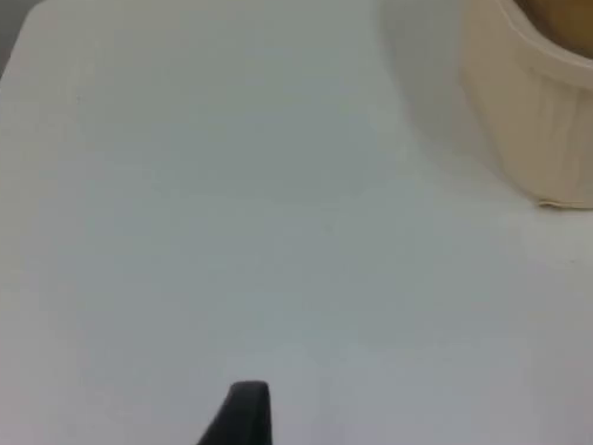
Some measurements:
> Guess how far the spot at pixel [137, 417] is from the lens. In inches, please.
16.8in
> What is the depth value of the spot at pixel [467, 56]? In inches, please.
23.0in
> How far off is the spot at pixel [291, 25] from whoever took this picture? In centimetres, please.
69.2cm
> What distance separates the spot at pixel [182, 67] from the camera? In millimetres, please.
662mm
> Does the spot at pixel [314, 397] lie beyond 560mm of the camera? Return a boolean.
false
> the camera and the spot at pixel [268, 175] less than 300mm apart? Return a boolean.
false
